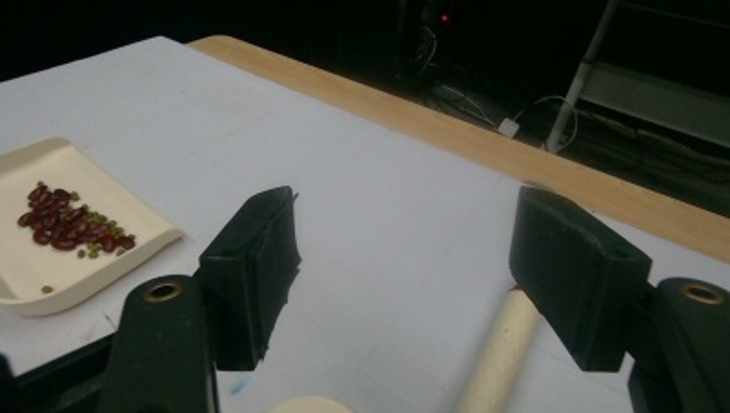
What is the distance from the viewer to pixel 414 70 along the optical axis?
5.888 feet

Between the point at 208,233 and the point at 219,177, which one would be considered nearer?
the point at 208,233

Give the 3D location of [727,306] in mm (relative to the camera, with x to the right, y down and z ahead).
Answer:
(56, 16, 60)

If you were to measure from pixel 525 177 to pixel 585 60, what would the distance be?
1207mm

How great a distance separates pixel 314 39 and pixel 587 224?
1552 mm

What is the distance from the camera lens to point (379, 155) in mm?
373

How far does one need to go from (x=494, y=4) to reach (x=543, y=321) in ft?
5.41

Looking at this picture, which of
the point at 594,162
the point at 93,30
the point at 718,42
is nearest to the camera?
the point at 93,30

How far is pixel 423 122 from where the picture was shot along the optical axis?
452 mm

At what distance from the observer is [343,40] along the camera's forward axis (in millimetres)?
1384

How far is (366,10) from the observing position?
1.34 m

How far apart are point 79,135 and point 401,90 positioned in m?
1.56

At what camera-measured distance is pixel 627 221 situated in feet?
1.13

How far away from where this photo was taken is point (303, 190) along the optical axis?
0.33 m

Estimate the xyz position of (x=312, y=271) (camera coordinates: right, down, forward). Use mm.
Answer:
(-36, 44, 269)

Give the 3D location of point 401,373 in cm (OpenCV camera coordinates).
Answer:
(2.0, 9.3, 22.0)

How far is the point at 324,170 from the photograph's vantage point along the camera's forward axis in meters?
0.35

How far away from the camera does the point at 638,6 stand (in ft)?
3.89

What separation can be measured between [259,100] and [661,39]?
4.509 ft

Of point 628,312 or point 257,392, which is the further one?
point 257,392

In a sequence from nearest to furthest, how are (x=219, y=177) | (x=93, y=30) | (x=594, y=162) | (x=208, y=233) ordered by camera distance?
1. (x=208, y=233)
2. (x=219, y=177)
3. (x=93, y=30)
4. (x=594, y=162)

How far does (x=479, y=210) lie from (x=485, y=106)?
1611 millimetres

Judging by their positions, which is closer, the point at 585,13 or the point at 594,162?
the point at 585,13
